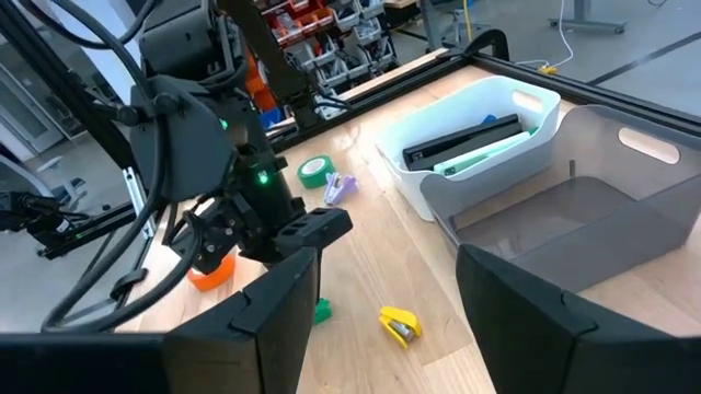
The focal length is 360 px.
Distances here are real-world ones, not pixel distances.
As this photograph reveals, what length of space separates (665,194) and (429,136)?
0.285 metres

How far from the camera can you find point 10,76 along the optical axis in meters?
3.963

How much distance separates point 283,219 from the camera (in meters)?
0.311

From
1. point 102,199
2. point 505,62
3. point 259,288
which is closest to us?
point 259,288

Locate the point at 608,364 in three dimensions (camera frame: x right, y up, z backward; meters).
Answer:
(0.037, -0.024, -0.051)

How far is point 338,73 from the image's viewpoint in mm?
2333

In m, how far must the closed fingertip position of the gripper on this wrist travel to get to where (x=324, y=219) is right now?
0.165

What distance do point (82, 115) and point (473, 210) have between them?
682mm

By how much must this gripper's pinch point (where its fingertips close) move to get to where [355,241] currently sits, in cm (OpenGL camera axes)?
(-0.7, -3.4, -33.4)

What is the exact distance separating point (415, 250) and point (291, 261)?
1.031ft

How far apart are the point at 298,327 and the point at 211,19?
282 millimetres

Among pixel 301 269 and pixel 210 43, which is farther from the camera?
pixel 210 43

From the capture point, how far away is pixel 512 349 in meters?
0.076

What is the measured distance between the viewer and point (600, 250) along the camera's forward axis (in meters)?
0.257

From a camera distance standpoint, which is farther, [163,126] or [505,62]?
[505,62]

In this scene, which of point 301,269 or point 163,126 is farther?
point 163,126

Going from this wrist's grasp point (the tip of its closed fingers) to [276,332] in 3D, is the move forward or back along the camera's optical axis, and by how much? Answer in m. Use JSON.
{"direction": "back", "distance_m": 0.042}

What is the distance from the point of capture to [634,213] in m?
0.242

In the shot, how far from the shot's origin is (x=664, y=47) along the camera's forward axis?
83.78 inches

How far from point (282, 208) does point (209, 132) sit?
107 millimetres

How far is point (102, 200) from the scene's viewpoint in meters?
3.071

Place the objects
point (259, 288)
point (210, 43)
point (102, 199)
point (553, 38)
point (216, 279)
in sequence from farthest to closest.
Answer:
point (102, 199)
point (553, 38)
point (216, 279)
point (210, 43)
point (259, 288)

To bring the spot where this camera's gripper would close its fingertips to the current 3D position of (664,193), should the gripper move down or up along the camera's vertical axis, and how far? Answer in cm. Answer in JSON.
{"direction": "up", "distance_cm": 2.2}

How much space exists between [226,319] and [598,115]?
15.40 inches

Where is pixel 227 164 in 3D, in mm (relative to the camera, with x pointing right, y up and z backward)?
(-79, 22, -223)

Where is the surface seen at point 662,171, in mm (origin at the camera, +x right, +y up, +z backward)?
(264, 24, -300)

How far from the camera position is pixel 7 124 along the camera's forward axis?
12.857ft
